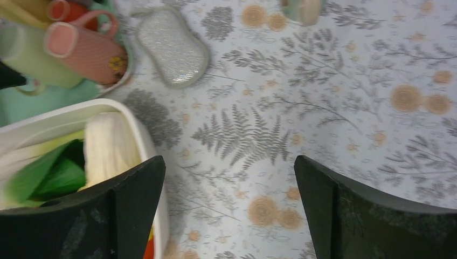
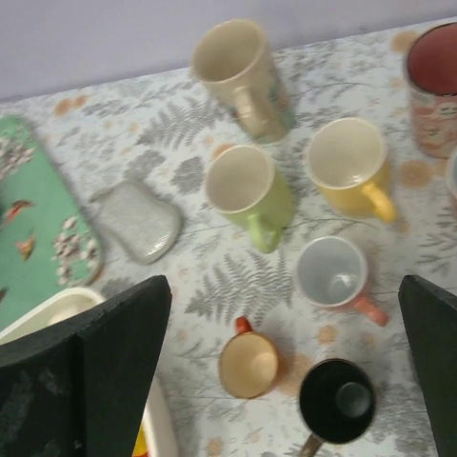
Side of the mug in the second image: right.
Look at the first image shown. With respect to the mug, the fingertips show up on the right side of the frame.
